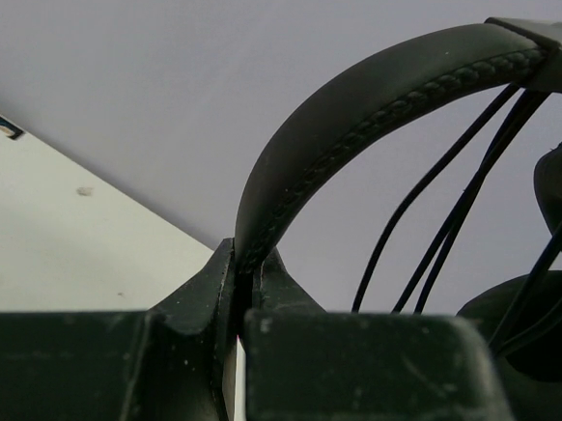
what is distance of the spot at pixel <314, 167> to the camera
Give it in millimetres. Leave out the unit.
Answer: 93
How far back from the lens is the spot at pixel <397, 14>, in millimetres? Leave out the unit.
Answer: 535
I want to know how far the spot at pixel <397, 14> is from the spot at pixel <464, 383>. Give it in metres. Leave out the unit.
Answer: 0.601
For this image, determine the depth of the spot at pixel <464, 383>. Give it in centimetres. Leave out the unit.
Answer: 3.2
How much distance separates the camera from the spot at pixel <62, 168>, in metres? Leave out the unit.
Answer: 0.720
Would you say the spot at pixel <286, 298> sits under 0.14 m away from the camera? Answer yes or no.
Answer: Yes.
